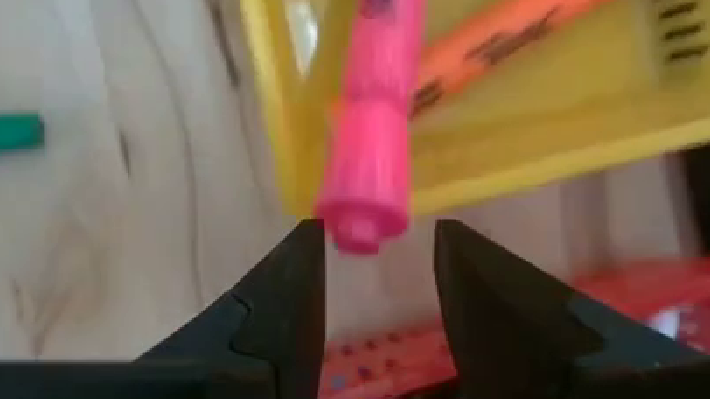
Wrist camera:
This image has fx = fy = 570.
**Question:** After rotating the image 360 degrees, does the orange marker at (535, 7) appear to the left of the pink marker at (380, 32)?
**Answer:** no

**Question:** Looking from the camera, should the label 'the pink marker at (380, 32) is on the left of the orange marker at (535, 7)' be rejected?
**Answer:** no

